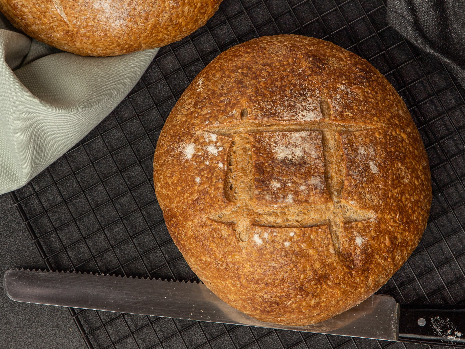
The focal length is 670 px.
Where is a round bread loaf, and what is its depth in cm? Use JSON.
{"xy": [292, 177], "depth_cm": 38.7}
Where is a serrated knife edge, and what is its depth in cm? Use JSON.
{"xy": [182, 303], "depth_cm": 45.6}
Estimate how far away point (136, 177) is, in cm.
48.2
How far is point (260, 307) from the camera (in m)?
0.401
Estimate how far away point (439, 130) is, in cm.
47.9
